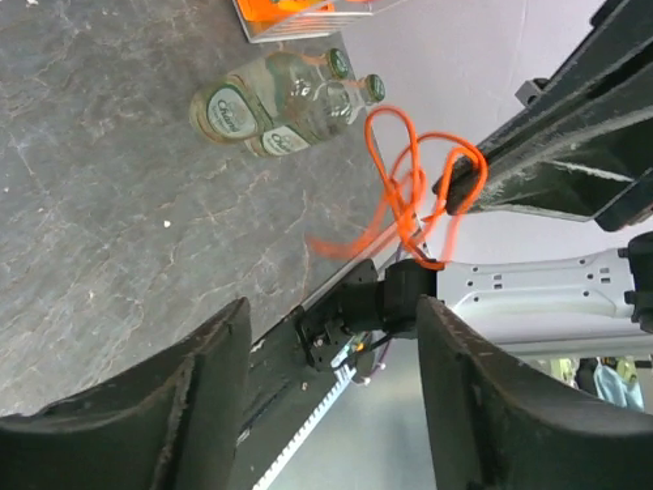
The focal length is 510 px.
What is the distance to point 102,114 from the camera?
437 mm

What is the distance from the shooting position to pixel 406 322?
587mm

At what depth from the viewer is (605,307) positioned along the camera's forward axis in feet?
1.631

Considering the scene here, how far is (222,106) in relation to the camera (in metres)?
0.482

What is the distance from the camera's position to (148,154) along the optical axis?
0.468m

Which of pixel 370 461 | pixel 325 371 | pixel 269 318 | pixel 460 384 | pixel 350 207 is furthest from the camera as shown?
pixel 350 207

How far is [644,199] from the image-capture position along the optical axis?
19.6cm

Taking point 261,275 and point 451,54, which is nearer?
point 261,275

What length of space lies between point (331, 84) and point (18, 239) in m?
0.279

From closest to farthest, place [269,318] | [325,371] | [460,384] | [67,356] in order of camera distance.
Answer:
1. [460,384]
2. [67,356]
3. [269,318]
4. [325,371]

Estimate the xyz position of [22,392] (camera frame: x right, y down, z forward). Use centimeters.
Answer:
(-20.7, 10.1, 35.2)

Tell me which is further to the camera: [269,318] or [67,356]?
[269,318]

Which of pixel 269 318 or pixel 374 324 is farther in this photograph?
pixel 374 324

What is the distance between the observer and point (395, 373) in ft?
2.505

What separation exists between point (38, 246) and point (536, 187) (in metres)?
0.344

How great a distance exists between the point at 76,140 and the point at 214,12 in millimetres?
251

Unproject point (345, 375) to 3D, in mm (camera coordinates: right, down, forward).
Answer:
(25, 168, 660)

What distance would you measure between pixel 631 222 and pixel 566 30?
609mm

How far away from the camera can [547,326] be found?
832 mm

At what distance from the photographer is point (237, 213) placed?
552 mm

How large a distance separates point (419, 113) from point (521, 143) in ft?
2.293

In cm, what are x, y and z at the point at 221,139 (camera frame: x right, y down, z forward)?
(-10.5, -10.6, 51.3)

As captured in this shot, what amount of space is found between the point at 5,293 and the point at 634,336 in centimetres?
81.9
